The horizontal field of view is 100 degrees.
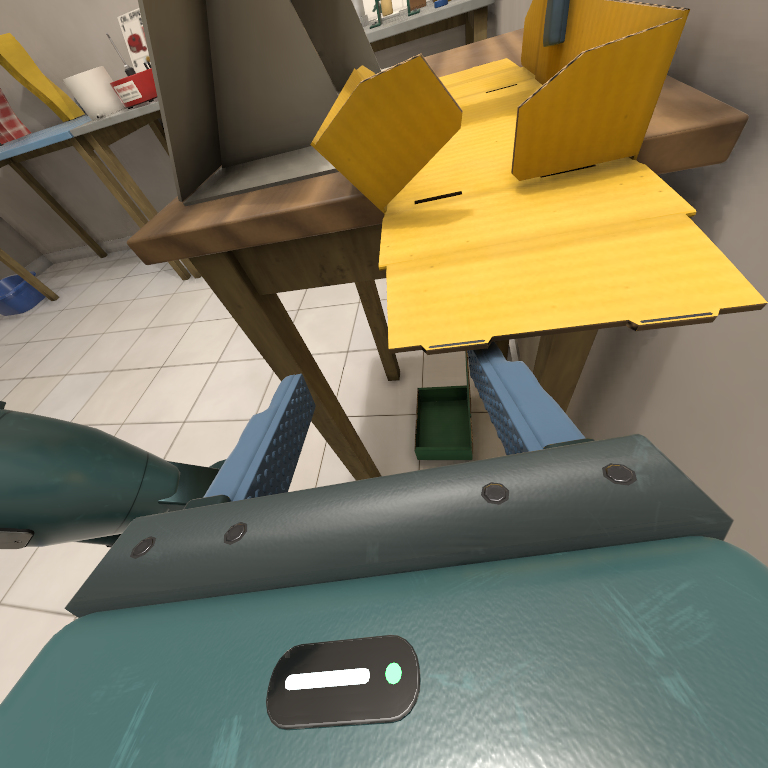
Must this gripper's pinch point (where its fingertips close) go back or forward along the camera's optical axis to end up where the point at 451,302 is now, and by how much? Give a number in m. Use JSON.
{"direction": "back", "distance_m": 0.020}

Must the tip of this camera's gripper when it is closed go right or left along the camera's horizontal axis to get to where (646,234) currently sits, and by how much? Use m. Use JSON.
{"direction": "right", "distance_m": 0.106}

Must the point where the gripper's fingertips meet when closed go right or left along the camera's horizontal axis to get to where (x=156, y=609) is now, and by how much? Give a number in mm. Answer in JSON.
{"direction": "left", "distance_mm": 39}

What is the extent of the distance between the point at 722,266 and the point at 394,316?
0.12 metres

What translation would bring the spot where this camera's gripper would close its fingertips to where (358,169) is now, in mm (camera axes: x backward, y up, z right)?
(-22, 112, -15)

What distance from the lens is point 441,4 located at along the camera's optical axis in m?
1.04

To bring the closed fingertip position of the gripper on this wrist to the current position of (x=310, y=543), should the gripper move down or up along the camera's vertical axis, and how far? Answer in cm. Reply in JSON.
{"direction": "down", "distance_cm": 3.3}

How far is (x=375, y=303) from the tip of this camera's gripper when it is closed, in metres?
0.73

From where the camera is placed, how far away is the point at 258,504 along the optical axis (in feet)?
0.22

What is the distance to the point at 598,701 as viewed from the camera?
0.03 metres

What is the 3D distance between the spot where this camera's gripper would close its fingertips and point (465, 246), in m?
0.07

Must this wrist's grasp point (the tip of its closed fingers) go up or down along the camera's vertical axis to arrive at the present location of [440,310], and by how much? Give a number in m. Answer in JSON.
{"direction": "up", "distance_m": 0.025}

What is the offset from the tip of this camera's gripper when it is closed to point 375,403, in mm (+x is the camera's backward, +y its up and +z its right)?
(-915, -70, -29)

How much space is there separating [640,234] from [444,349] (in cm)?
9.7

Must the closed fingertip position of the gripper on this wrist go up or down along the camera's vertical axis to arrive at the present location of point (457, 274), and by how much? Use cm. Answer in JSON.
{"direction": "up", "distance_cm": 4.4}

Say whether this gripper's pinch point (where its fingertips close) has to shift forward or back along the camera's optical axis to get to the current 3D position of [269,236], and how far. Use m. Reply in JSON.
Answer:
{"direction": "forward", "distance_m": 0.106}

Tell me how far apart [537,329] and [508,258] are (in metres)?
0.04

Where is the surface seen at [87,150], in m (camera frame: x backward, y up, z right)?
(-1.458, 1.064, -1.351)

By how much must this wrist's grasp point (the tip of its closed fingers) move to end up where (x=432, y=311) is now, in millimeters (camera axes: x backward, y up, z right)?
(21, 25, 19)

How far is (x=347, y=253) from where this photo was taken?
297 millimetres
